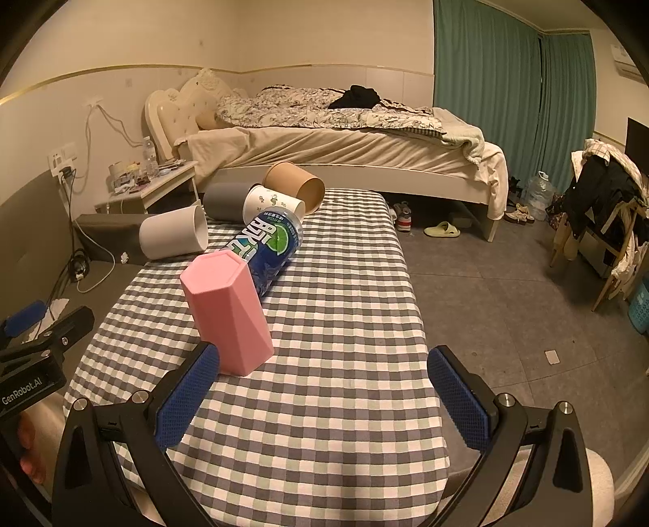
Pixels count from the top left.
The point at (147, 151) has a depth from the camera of 82 centimeters.
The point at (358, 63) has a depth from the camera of 189 centimeters.
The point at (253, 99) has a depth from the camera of 142 centimeters.
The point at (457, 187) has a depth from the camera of 116 centimeters.
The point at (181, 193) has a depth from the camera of 118 centimeters.
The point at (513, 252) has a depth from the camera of 127 centimeters.
